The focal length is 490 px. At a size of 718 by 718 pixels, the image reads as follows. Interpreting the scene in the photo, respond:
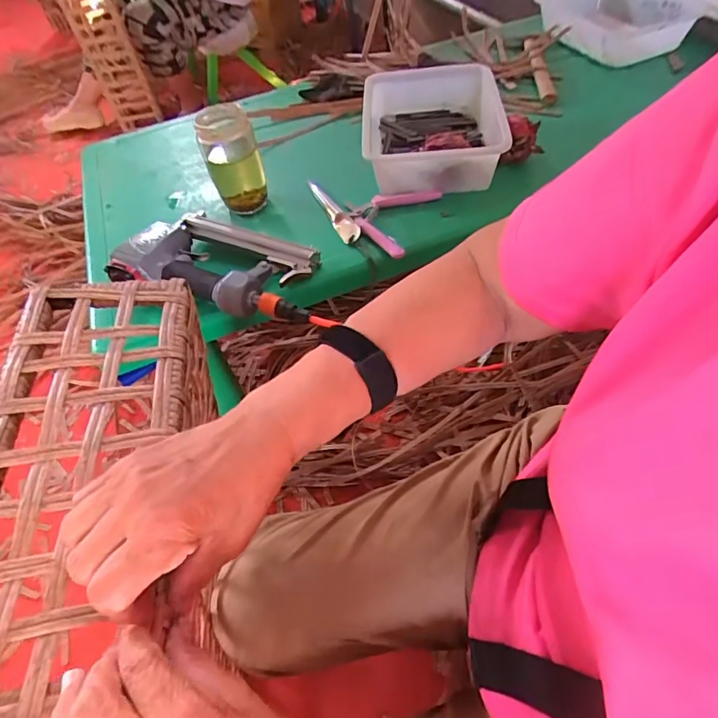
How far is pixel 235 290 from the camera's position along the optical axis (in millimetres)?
594

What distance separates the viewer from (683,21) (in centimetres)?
98.6

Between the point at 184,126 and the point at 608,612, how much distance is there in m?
1.033

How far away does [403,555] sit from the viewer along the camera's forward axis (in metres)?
0.414

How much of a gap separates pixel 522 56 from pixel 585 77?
15.3 centimetres

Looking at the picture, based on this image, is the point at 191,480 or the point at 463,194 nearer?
the point at 191,480

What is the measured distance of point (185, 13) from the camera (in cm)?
182.8

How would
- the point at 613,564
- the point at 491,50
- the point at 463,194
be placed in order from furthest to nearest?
the point at 491,50 → the point at 463,194 → the point at 613,564

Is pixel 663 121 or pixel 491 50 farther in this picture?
pixel 491 50

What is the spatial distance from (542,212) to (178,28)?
2100mm

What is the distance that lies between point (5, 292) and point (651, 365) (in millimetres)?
1663

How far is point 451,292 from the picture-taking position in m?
0.348

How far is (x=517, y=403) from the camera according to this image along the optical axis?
103.7cm

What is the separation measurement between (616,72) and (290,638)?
1.139 metres

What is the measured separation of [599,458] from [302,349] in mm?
986

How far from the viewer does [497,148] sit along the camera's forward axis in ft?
2.230

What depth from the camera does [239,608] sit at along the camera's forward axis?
16.19 inches

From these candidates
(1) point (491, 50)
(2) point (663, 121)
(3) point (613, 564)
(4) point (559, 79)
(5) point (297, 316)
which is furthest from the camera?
(1) point (491, 50)

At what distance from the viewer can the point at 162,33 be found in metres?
1.782

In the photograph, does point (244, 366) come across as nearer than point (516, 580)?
No

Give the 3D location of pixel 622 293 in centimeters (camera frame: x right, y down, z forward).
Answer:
(15.2, -3.8, 27.9)

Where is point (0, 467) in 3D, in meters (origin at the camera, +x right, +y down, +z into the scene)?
(-0.238, 0.072, 0.323)

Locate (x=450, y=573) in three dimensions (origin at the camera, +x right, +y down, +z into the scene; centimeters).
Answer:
(7.9, 18.5, 41.9)
